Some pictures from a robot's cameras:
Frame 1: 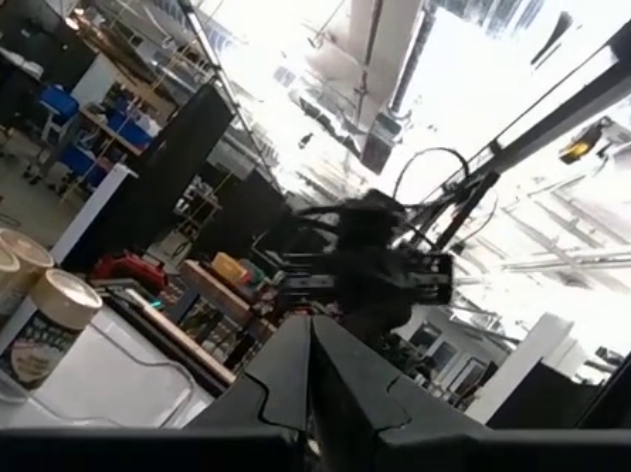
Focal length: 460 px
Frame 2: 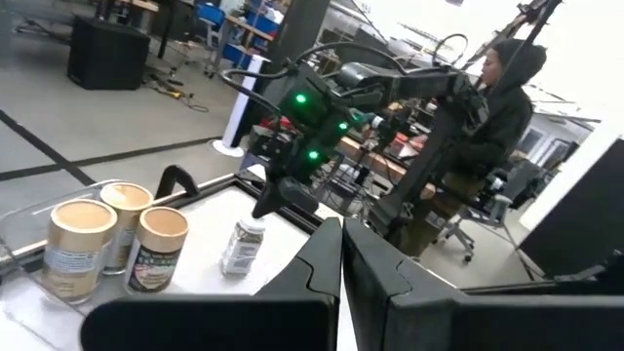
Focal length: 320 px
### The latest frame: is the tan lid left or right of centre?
Left

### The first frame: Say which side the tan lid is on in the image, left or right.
Left

